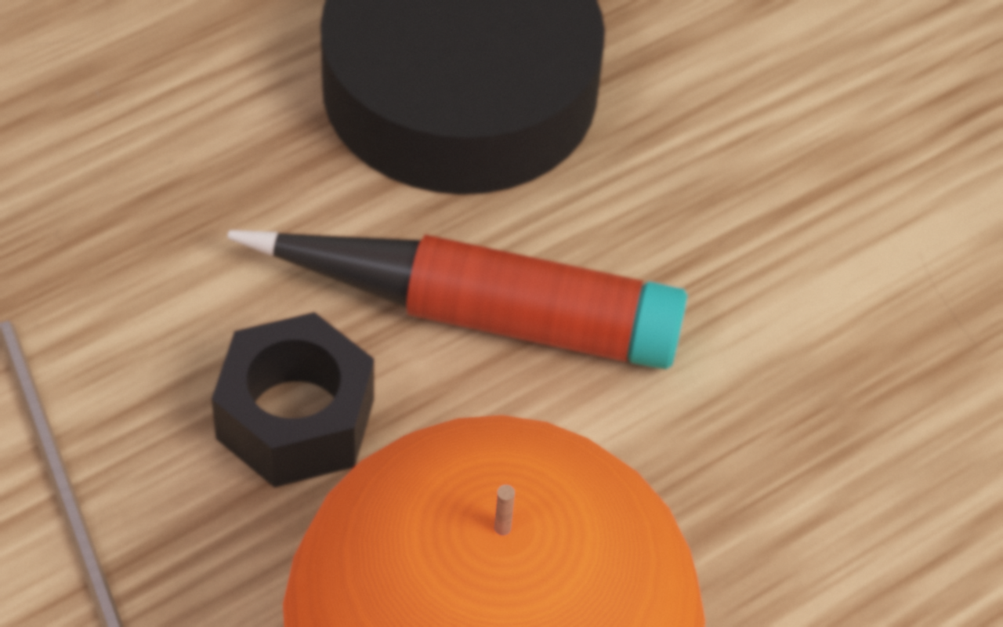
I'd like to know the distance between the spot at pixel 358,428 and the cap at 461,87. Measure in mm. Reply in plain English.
The distance is about 74 mm.
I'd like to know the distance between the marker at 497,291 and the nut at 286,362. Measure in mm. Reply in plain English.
The distance is about 40 mm.
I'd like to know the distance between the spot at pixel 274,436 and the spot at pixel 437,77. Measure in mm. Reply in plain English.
The distance is about 83 mm.
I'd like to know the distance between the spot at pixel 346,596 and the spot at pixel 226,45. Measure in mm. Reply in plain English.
The distance is about 164 mm.
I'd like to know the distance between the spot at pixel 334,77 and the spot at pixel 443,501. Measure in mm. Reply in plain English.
The distance is about 127 mm.
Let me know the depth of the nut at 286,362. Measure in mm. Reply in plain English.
Its depth is about 409 mm.
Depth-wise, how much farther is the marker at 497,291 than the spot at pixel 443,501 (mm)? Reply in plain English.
It's 78 mm farther away.
